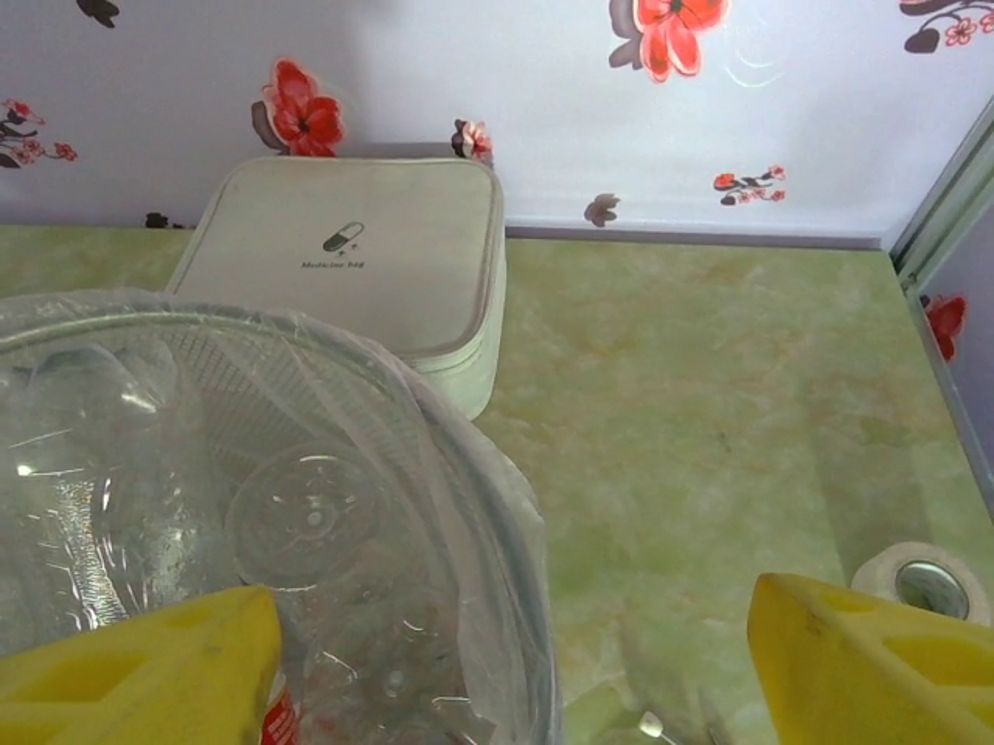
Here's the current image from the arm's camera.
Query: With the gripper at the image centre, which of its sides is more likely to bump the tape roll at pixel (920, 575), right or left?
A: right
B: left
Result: A
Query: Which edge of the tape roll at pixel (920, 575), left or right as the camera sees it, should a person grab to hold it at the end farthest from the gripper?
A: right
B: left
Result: A
